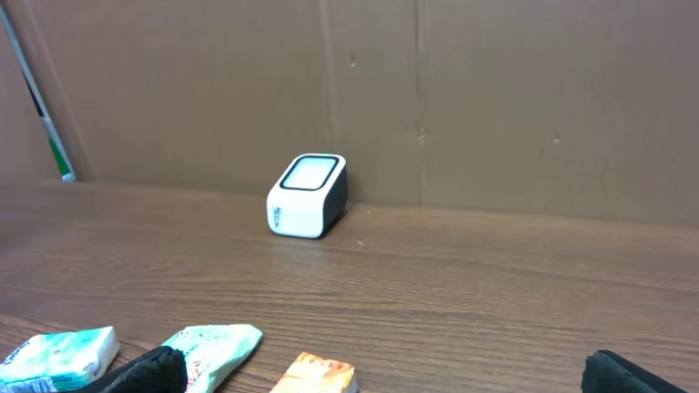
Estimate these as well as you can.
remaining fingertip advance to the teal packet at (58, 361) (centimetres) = 17.8
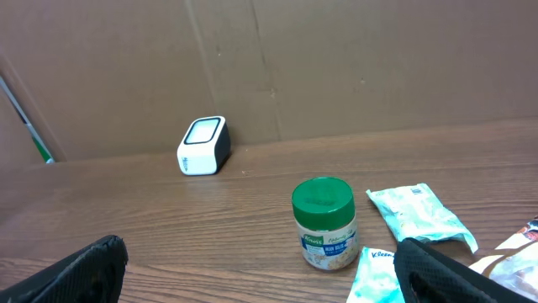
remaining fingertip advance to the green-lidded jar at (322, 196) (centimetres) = 16.9
